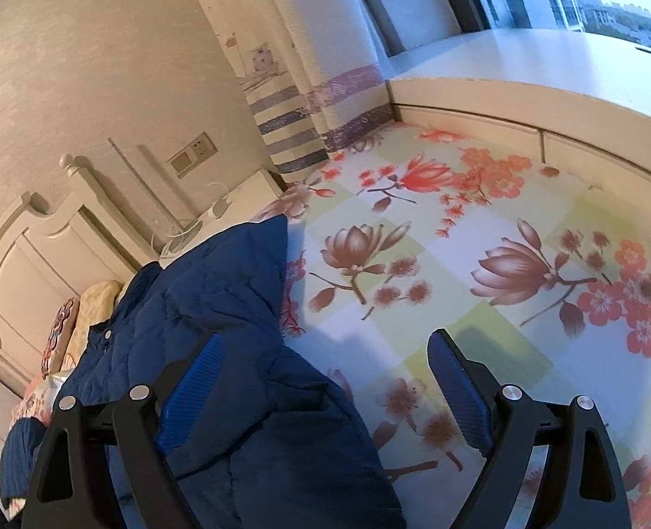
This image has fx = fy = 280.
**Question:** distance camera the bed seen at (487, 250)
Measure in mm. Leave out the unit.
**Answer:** 157

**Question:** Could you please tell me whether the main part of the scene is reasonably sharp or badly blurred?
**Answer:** Reasonably sharp

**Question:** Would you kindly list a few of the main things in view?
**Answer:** Bed, jacket, curtain, pillows, wall socket, window sill, gripper fingers

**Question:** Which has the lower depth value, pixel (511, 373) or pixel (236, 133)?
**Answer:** pixel (511, 373)

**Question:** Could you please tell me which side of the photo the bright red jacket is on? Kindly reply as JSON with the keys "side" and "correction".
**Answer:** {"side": "left", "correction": "The jacket is dark blue, not bright red."}

